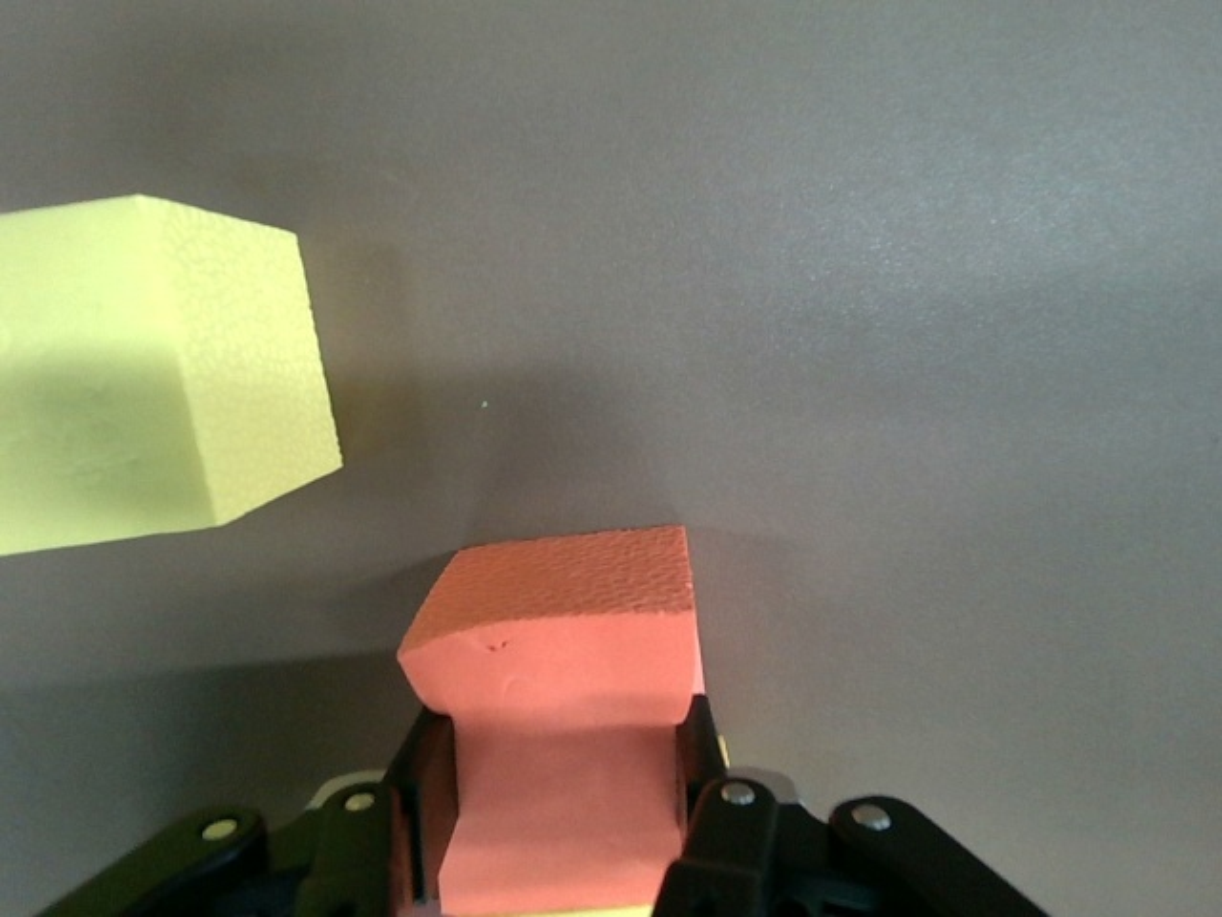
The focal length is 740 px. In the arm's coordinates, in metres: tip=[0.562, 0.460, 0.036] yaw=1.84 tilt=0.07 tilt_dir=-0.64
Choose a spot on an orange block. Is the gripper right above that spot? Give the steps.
Orange block: at (554, 644)
Going straight down, the gripper lands at: (566, 730)
Gap right in the image: about 0.001 m
Gap up in the image: about 0.031 m
Image right, in the arm's axes = (cos(yaw), sin(yaw)) = (cos(1.84), sin(1.84)) = (-0.266, 0.964)
Image up, in the arm's axes = (-sin(yaw), cos(yaw)) = (-0.964, -0.266)
Move = gap right * image right + gap up * image up = 0.001 * (-0.266, 0.964) + 0.031 * (-0.964, -0.266) = (-0.030, -0.007) m
New position = tip + move = (0.562, 0.460) + (-0.030, -0.007) = (0.532, 0.453) m
Distance to move = sqrt((-0.030)^2 + (-0.007)^2) = 0.031 m
Lined up (within 0.02 m)? 0.031 >= 0.02, so no
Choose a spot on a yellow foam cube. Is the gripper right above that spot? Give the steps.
Yellow foam cube: at (167, 405)
Going straight down, the gripper lands at: (566, 730)
Gap right in the image: about -0.067 m
Gap up in the image: about 0.076 m
Image right, in the arm's axes = (cos(yaw), sin(yaw)) = (cos(1.84), sin(1.84)) = (-0.266, 0.964)
Image up, in the arm's axes = (-sin(yaw), cos(yaw)) = (-0.964, -0.266)
Move = gap right * image right + gap up * image up = -0.067 * (-0.266, 0.964) + 0.076 * (-0.964, -0.266) = (-0.055, -0.085) m
New position = tip + move = (0.562, 0.460) + (-0.055, -0.085) = (0.507, 0.375) m
Distance to move = sqrt((-0.055)^2 + (-0.085)^2) = 0.101 m
Lined up (within 0.02 m)? 0.101 >= 0.02, so no
